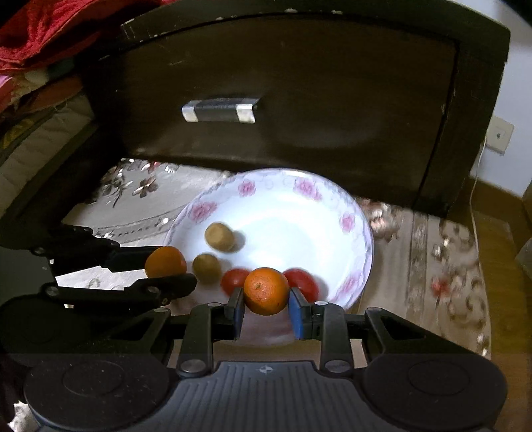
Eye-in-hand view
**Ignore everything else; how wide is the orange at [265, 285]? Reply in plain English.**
To fit around the orange at [265, 285], the fingers should spread 2.4 cm.

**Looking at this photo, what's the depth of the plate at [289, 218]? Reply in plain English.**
The plate at [289, 218] has a depth from the camera of 24.0 cm.

